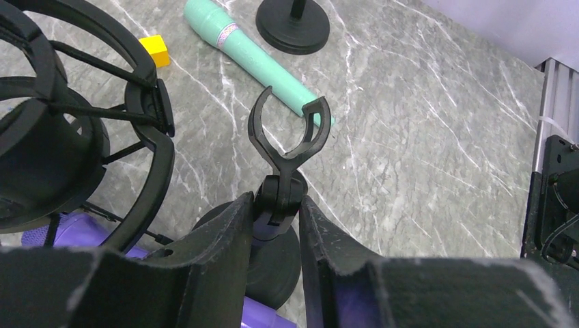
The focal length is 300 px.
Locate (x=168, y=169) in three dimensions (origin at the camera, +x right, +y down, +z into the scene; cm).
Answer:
(-3.8, 0.1, 9.2)

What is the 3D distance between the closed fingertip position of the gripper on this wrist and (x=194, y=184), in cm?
19.2

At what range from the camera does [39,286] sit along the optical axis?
0.103ft

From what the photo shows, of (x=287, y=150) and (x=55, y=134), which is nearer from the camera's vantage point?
(x=55, y=134)

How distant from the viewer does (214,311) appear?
0.07m

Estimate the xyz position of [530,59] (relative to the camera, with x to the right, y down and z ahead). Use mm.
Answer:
(466, -205, 561)

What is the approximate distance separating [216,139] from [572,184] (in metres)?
0.46

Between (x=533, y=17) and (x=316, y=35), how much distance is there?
0.40 meters

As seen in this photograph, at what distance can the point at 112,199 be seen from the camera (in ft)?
0.96

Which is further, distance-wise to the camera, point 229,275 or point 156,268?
point 229,275

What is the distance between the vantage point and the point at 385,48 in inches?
18.20

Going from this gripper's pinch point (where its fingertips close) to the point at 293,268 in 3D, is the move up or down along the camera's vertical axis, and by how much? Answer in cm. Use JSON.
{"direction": "down", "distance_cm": 8.6}

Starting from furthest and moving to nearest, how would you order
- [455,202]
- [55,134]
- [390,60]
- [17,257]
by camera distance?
[390,60], [455,202], [55,134], [17,257]

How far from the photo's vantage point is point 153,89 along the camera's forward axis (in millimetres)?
102

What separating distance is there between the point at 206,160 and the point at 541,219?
17.31 inches

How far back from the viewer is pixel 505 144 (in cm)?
43.9

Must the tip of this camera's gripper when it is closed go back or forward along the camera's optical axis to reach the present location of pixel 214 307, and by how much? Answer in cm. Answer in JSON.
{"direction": "back", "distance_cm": 7.7}

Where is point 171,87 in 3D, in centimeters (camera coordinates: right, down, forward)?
(-14.1, -9.5, 35.4)

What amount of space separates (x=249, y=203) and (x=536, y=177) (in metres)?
0.48

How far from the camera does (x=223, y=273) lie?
0.08m

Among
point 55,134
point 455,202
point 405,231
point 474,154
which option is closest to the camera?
point 55,134

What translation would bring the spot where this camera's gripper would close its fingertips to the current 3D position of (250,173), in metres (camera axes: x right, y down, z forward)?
(-0.037, -0.009, 0.185)

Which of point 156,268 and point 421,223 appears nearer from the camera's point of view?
point 156,268

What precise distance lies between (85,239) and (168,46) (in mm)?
255

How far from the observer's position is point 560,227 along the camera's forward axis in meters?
0.38

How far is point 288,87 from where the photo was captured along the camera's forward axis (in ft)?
1.17

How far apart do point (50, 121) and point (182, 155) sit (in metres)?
0.25
